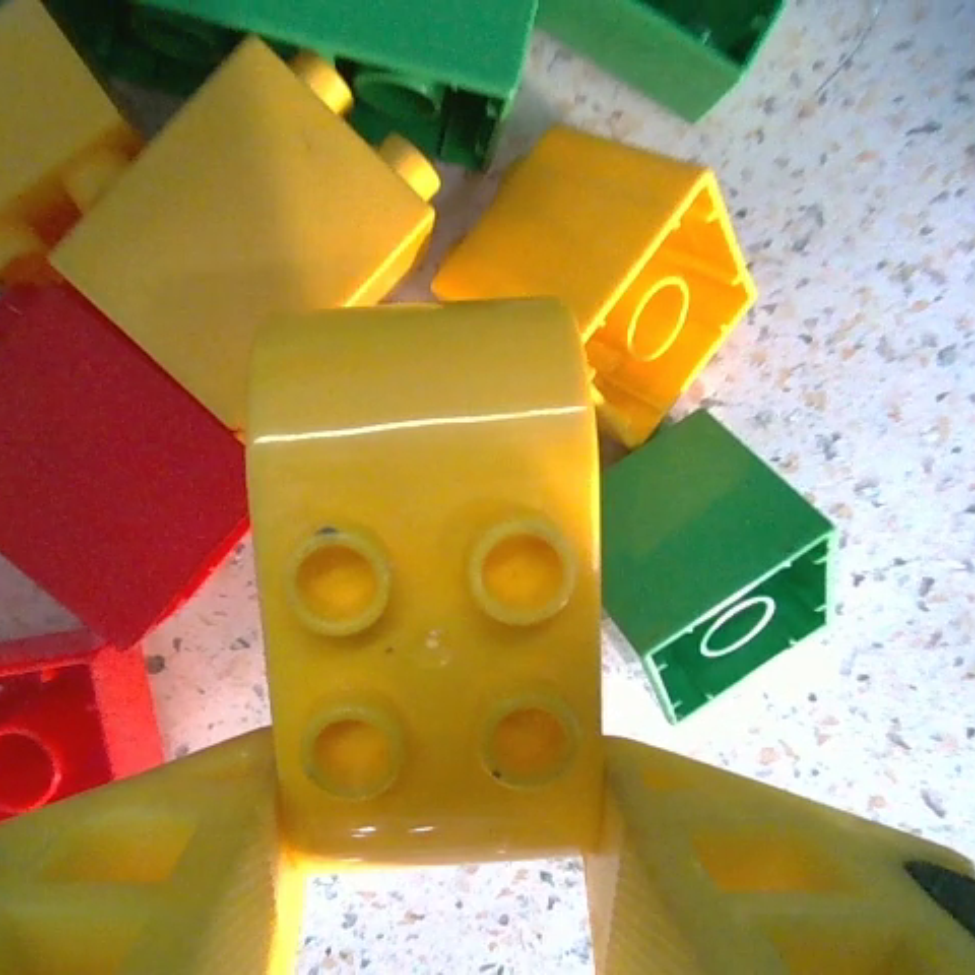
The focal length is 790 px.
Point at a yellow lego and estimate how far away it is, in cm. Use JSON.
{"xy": [423, 590], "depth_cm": 7.7}
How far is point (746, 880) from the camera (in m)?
0.071
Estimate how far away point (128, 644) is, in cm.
10.3
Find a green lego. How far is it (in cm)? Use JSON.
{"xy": [718, 549], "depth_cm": 11.1}
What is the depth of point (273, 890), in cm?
7.5
